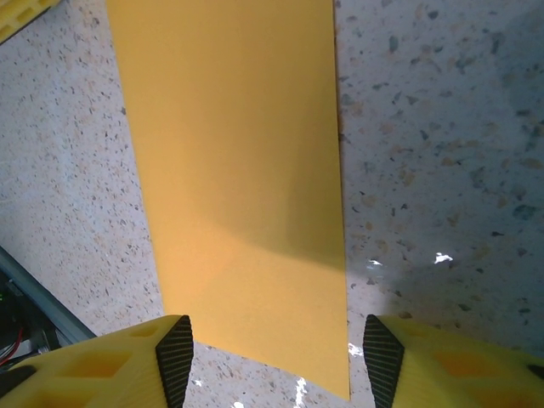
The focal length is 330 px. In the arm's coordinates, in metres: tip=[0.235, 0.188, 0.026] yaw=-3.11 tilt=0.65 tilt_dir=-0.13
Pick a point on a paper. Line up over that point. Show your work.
Paper: at (229, 81)
Where the gripper would land: (316, 294)
Error right in the picture ~ -0.033 m
Error up in the picture ~ 0.065 m
Picture right, in the arm's axes = (cos(yaw), sin(yaw)) = (cos(-3.11), sin(-3.11)) = (-1.000, -0.032)
Picture up, in the arm's axes = (-sin(yaw), cos(yaw)) = (0.032, -1.000)
Move = error right * picture right + error up * picture up = -0.033 * (-1.000, -0.032) + 0.065 * (0.032, -1.000) = (0.035, -0.064) m
New position = tip + move = (0.235, 0.188) + (0.035, -0.064) = (0.270, 0.124) m
Distance to move = sqrt(0.035**2 + (-0.064)**2) = 0.073 m
Lined up to begin with (within 0.02 m)? 0.073 >= 0.02, so no
